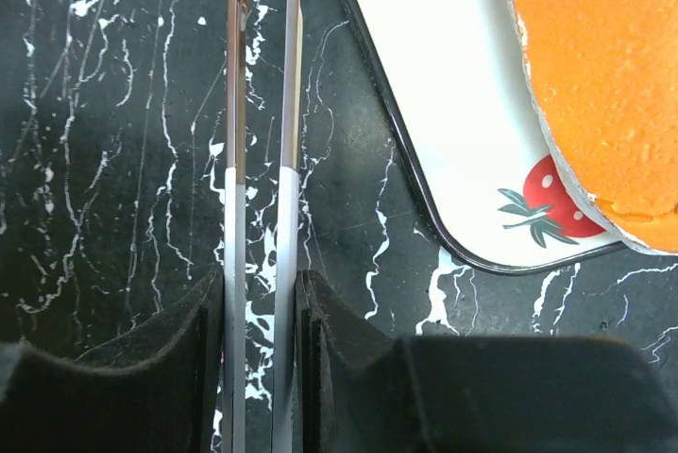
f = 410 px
**If the gripper needs to reach the long orange loaf at pixel (602,43), does it go left or right from the camera's viewpoint?**
Right

**Splitting the image down the middle, would the left piece hold less or more of the long orange loaf at pixel (602,43) than the right piece?**
Less

